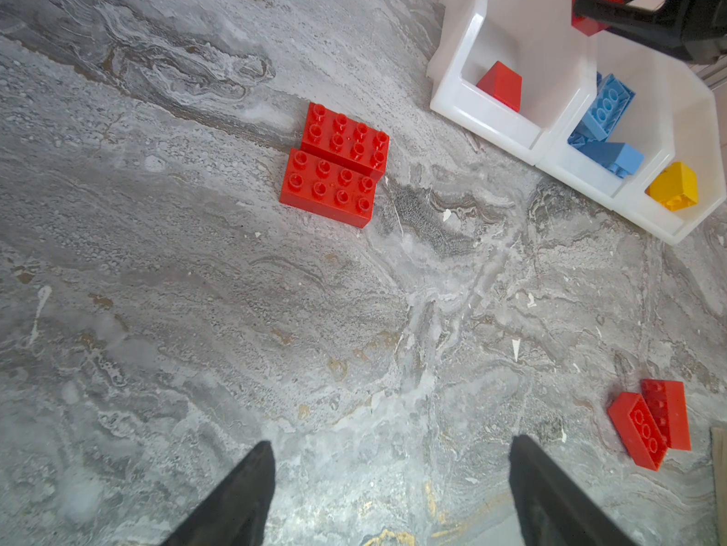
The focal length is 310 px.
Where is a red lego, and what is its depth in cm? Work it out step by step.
Position in the image: (502, 85)
Edges: (486, 73), (521, 96)
Span in pixels = √((521 - 486)² + (96 - 73)²) = 42 px
Actual span ≈ 3.9 cm
Depth = focal length × actual span / span in pixels = 310 × 3.9 / 42 = 28.8 cm
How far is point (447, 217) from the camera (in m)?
0.28
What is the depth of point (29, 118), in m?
0.17
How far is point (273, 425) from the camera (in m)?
0.20
